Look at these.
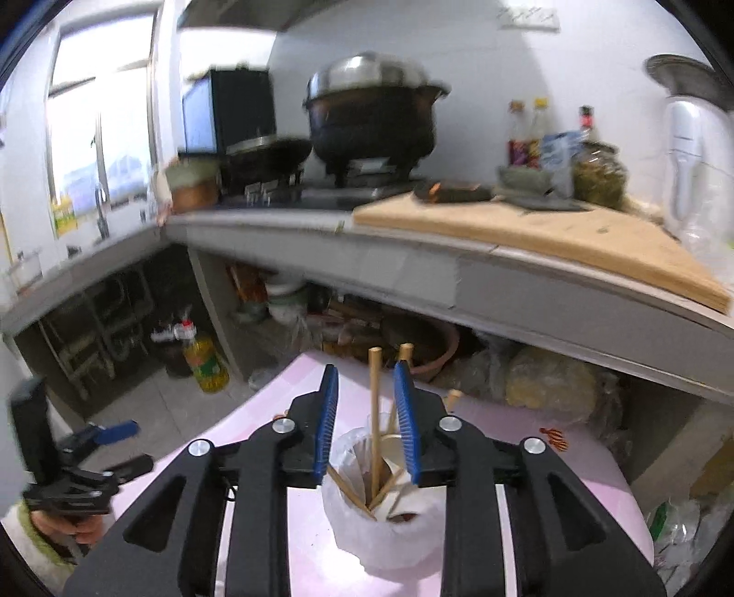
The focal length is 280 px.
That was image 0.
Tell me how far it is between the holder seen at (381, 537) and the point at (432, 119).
25.6 inches
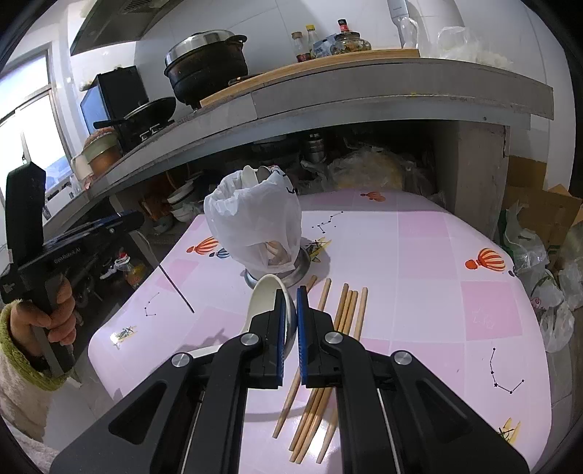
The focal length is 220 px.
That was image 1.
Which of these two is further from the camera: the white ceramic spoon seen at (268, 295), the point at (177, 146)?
the point at (177, 146)
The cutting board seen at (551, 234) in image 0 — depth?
8.1 inches
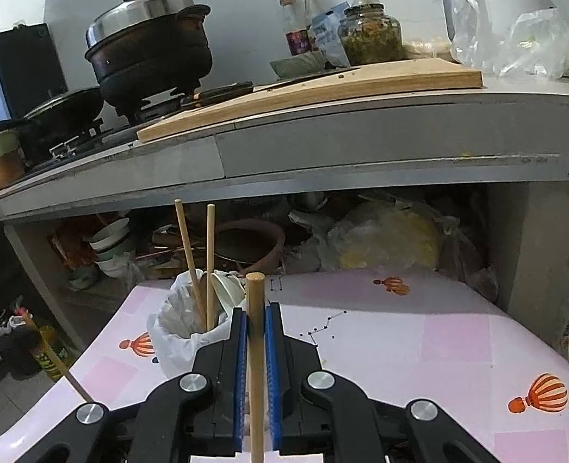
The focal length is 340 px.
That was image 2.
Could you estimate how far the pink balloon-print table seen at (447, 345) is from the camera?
15.2 inches
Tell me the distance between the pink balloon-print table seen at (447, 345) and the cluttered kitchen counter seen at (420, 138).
10.4 inches
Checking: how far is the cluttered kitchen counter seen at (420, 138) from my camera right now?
12.2 inches
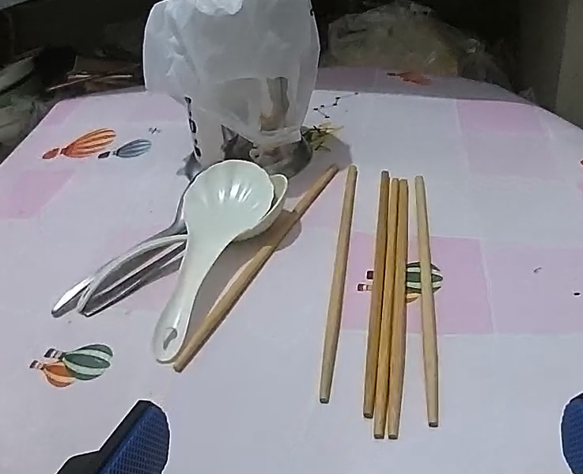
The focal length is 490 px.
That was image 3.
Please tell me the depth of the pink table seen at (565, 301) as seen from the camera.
10.7 inches
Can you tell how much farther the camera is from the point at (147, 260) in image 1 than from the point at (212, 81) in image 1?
24.0 inches
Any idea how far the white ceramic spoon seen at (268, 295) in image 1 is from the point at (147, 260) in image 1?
51.0 inches
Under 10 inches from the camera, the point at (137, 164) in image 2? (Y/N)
N
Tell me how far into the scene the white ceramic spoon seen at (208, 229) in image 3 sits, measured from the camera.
13.1 inches
